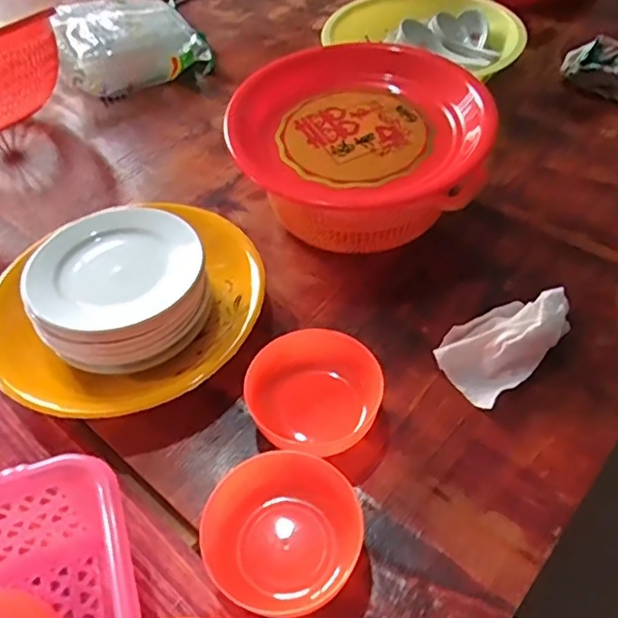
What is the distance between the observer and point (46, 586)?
410 mm

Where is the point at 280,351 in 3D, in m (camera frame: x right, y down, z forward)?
(-0.023, 0.033, 0.473)

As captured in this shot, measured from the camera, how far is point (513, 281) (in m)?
0.556

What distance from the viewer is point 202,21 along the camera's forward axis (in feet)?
3.166

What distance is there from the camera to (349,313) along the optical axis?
54.0 cm

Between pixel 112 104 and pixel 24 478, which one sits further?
pixel 112 104

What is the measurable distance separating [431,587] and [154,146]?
0.611 m

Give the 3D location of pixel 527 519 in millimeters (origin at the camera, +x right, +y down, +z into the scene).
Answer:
(153, 148, 419)

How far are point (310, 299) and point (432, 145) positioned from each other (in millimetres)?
198

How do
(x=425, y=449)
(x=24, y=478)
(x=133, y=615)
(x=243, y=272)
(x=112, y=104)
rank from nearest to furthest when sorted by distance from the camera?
(x=133, y=615) → (x=24, y=478) → (x=425, y=449) → (x=243, y=272) → (x=112, y=104)

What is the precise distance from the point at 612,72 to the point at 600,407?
47.1 cm

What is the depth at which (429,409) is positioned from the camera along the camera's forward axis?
0.483 m

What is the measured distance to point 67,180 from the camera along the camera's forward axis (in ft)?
2.582

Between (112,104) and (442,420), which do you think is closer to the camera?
(442,420)

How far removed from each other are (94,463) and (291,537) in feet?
0.457

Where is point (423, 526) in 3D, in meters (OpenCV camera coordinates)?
(0.082, 0.155, 0.429)

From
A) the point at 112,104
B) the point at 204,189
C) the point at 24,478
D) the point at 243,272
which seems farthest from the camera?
the point at 112,104

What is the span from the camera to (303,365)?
1.557 feet

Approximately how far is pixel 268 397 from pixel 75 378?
0.168 m

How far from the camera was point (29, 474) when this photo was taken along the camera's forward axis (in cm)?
38.6

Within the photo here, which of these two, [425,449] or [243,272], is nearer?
[425,449]

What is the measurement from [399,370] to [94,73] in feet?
1.968

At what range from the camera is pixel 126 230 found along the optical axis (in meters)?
0.526
